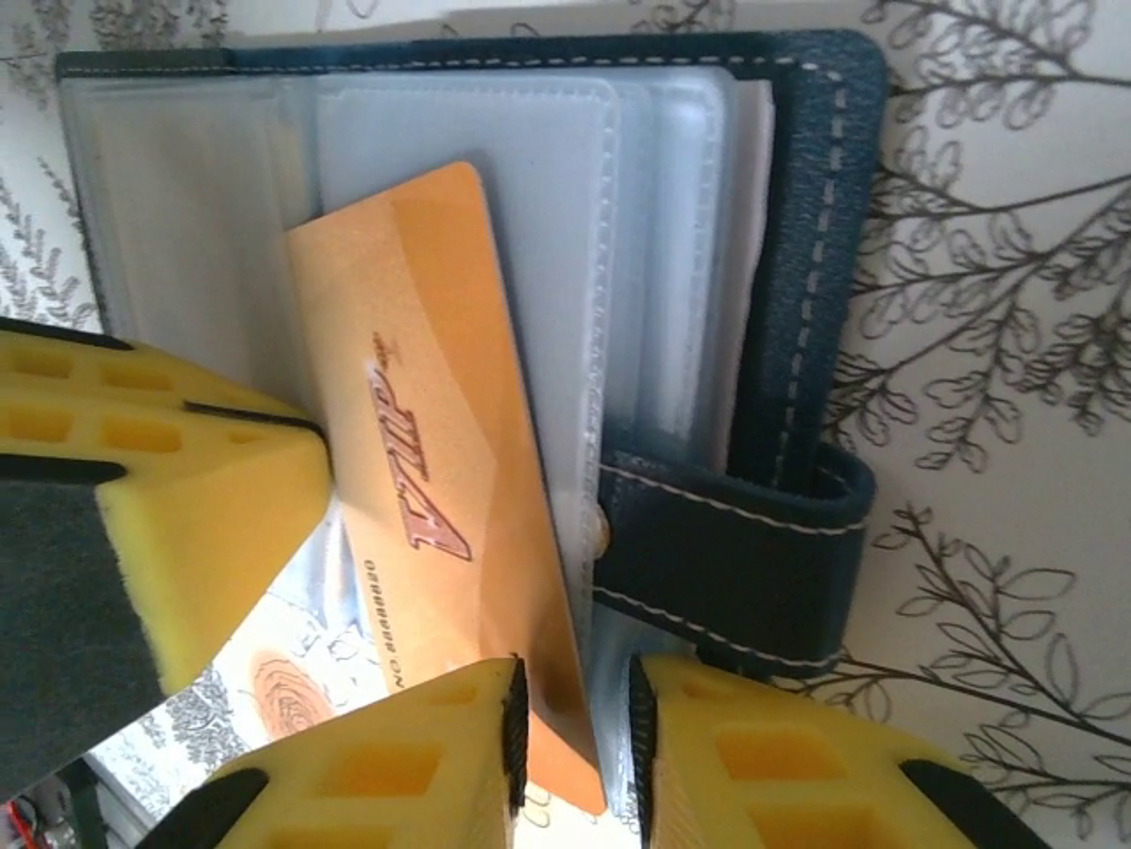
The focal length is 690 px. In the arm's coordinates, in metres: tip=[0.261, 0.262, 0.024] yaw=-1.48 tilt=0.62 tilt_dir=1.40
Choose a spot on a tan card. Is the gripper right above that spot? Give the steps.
Tan card: at (402, 299)
Going straight down, the gripper lands at: (579, 687)
Error right in the picture ≈ -0.025 m
Error up in the picture ≈ 0.052 m
Picture right, in the arm's axes = (cos(yaw), sin(yaw)) = (cos(-1.48), sin(-1.48)) = (0.091, -0.996)
Picture up, in the arm's axes = (-sin(yaw), cos(yaw)) = (0.996, 0.091)
Move = error right × picture right + error up × picture up = -0.025 × (0.091, -0.996) + 0.052 × (0.996, 0.091) = (0.050, 0.030) m
New position = tip + move = (0.261, 0.262) + (0.050, 0.030) = (0.311, 0.292) m
Distance to move = √(0.050² + 0.030²) = 0.058 m
Lined up (within 0.02 m)? 0.058 ≥ 0.02, so no
